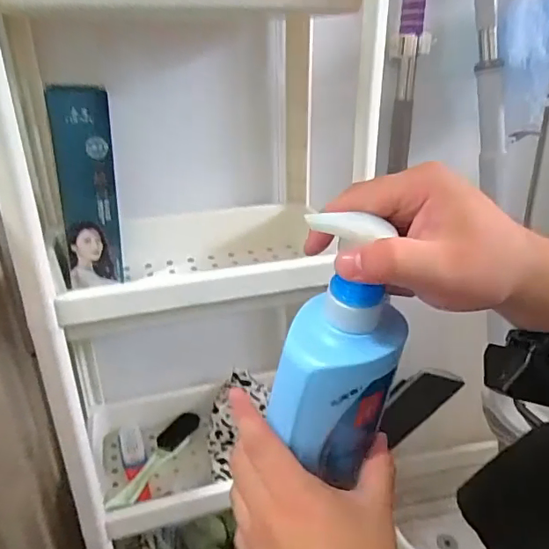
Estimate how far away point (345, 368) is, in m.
0.288
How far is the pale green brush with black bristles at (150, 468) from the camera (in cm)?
73.3
